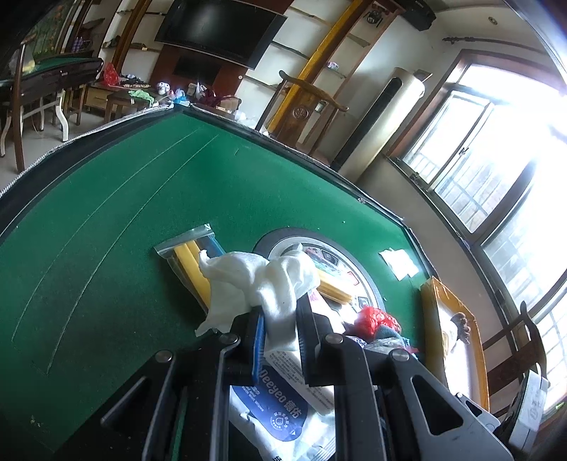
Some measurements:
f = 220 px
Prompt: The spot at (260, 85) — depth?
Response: The z-distance from the camera to the spot at (260, 85) is 1.838 metres.

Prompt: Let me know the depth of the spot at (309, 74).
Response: Along the camera's viewing axis, the spot at (309, 74) is 1.687 metres out.

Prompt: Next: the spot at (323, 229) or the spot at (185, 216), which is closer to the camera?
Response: Of the spot at (185, 216) and the spot at (323, 229), the one nearer the lens is the spot at (185, 216).

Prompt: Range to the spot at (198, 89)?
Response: The camera is separated from the spot at (198, 89) by 1.732 metres.

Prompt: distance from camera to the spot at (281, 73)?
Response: The spot at (281, 73) lies at roughly 0.982 metres from the camera.

